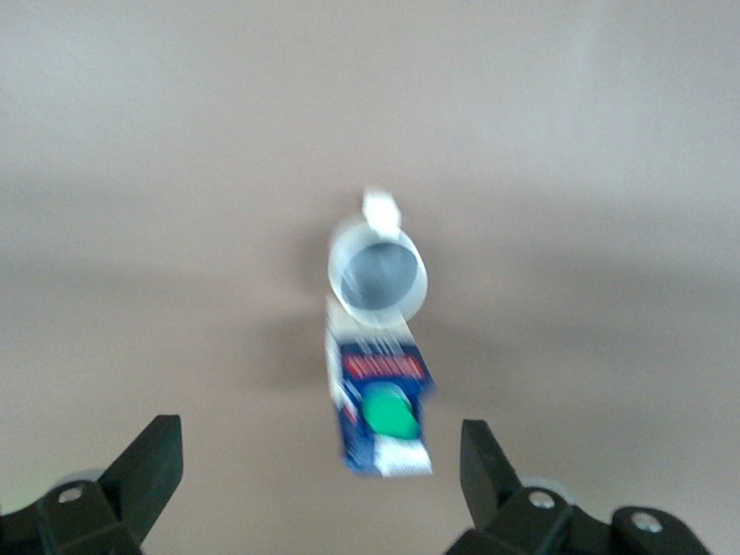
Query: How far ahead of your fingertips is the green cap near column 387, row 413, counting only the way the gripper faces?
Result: 16.2 centimeters
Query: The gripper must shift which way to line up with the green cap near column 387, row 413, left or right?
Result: right
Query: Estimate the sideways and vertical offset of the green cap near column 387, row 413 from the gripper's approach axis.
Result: right 3.5 centimeters; down 5.5 centimeters
